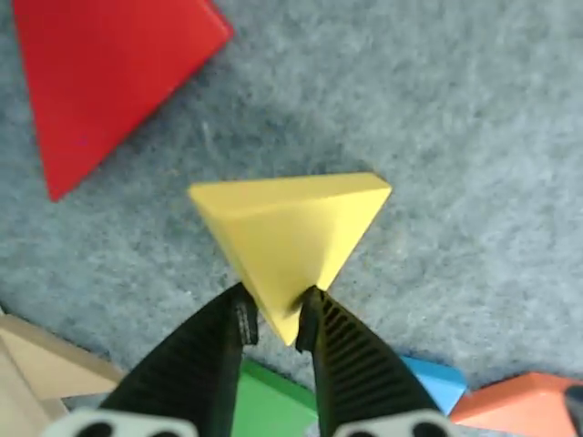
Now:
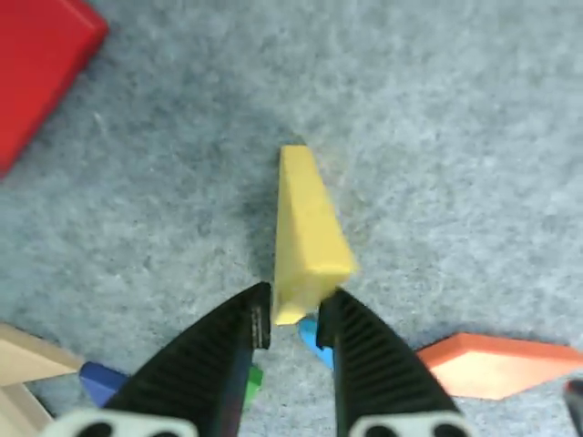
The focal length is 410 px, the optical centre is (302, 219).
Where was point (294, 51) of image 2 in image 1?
[428, 77]
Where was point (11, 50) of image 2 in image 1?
[126, 46]
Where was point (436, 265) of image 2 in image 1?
[523, 304]
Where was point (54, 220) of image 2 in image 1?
[128, 230]
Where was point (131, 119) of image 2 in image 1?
[237, 132]
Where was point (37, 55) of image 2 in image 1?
[156, 55]
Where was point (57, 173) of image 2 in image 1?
[143, 181]
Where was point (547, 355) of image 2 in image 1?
out of view
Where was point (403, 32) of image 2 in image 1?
[544, 70]
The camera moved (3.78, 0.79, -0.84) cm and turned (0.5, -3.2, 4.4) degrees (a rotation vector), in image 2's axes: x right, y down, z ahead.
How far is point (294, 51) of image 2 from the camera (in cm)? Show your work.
Same point in image 1: (428, 77)
Lens distortion: small
Without the rotation = (428, 77) rotated by (-0.5, 3.2, -4.4) degrees = (442, 68)
Disparity in x = 442 - 294 = 148 px
Pixels from centre = 442 - 302 = 140 px
Depth = (focal length * move right - pixels from centre * move ahead) / disparity = (410 * 3.78 - 140 * (-0.84)) / 148 = (1549.8 - (-117.6)) / 148 = 1667.4 / 148 = 11.3 cm
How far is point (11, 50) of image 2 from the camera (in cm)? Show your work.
Same point in image 1: (126, 46)
Lens distortion: small
Without the rotation = (126, 46) rotated by (-0.5, 3.2, -4.4) degrees = (141, 67)
Disparity in x = 141 - 11 = 130 px
Pixels from centre = 141 - 302 = -161 px
Depth = (focal length * move right - pixels from centre * move ahead) / disparity = (410 * 3.78 - (-161) * (-0.84)) / 130 = (1549.8 - 135.24) / 130 = 1414.56 / 130 = 10.9 cm
